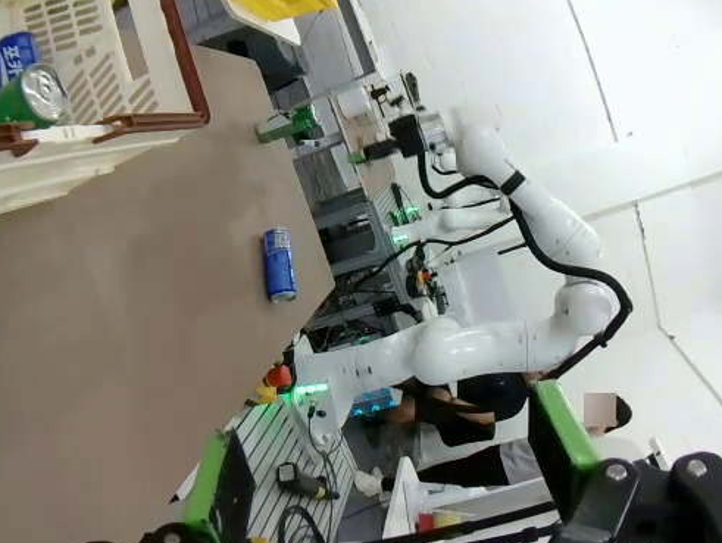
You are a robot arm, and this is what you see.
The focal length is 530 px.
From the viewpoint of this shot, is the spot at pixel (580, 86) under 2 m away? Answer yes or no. No
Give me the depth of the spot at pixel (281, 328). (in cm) Around 96.9 cm
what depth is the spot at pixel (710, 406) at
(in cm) Around 327.1 cm
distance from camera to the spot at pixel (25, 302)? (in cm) Around 44.2 cm
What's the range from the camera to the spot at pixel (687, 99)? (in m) Around 3.978 m
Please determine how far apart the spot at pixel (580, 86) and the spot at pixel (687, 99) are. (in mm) Around 1034 mm
